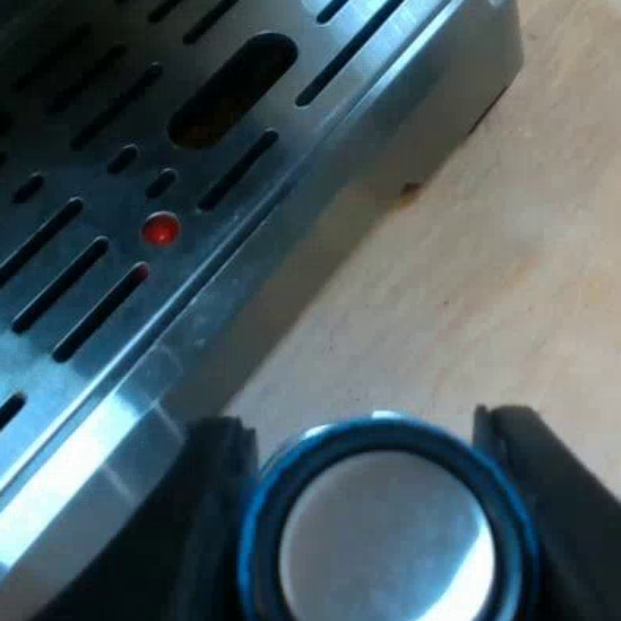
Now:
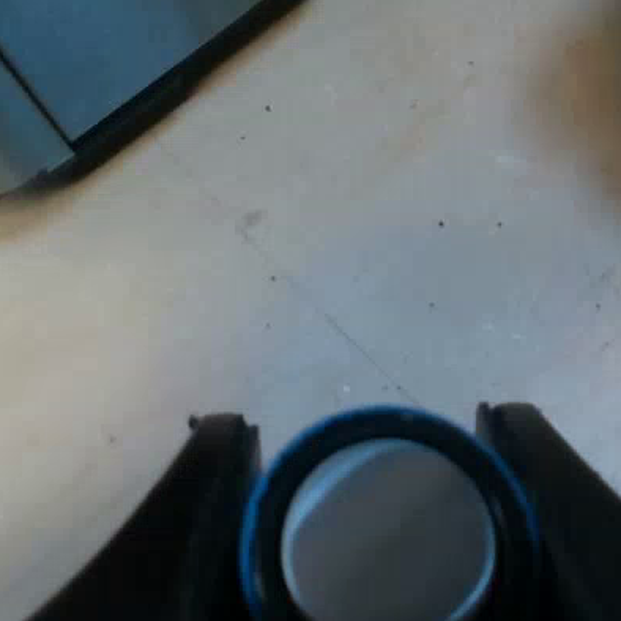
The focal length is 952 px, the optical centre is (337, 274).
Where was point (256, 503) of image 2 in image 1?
on the gripper
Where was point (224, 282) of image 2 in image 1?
out of view
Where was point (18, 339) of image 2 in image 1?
out of view
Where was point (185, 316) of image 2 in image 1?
out of view
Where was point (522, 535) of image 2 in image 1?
on the gripper
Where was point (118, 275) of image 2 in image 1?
out of view
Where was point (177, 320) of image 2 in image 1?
out of view
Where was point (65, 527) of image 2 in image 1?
out of view
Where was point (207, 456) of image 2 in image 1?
on the gripper
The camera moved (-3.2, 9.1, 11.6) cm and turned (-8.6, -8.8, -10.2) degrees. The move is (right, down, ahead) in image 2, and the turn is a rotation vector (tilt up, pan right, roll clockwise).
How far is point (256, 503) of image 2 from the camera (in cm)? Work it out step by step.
Match in image 1: it moves with the camera, so can't triangulate
Estimated depth ≈ 9.2 cm
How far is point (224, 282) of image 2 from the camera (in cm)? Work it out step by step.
Match in image 1: out of view, so can't triangulate
Estimated depth ≈ 16.9 cm
